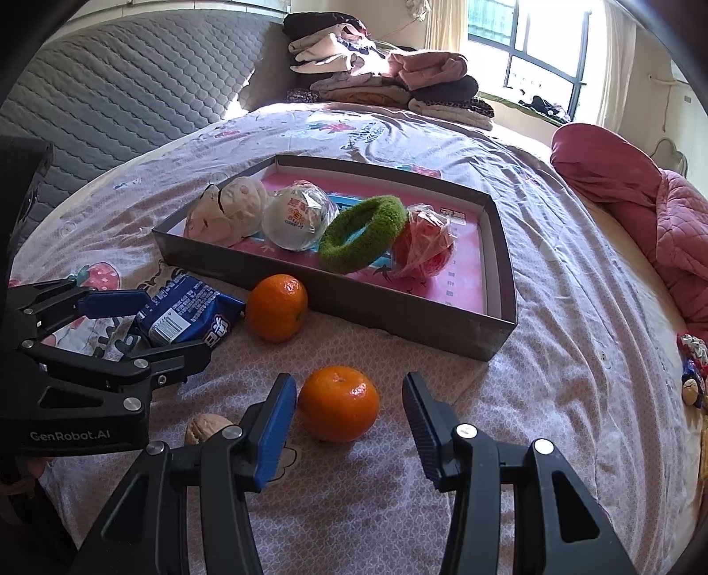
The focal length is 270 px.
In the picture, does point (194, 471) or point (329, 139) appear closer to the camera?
point (194, 471)

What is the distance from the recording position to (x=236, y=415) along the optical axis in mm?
128

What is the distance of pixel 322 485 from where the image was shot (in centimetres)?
11.1

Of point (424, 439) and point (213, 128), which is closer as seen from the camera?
point (424, 439)

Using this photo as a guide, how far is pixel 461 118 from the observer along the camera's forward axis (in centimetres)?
86.9

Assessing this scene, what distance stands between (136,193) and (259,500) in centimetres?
48.1

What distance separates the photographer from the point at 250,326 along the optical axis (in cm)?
15.5

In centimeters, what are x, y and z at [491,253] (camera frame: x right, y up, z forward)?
(13.1, 5.3, 22.7)

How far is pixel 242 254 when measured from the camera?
0.170 metres

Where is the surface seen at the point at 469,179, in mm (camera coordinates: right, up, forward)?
(195, 215, 383)

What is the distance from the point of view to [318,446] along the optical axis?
0.123 metres

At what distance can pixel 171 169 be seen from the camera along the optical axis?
38.2 centimetres

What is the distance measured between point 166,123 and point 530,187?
1005 mm

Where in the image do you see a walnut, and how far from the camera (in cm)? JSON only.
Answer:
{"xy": [205, 429], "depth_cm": 10.3}

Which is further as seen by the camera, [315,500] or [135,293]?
[135,293]

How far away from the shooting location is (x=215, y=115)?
72.5cm

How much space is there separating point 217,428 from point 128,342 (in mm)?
115

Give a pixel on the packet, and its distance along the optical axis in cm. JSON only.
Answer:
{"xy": [185, 312], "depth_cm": 14.3}

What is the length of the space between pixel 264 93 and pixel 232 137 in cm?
70.1
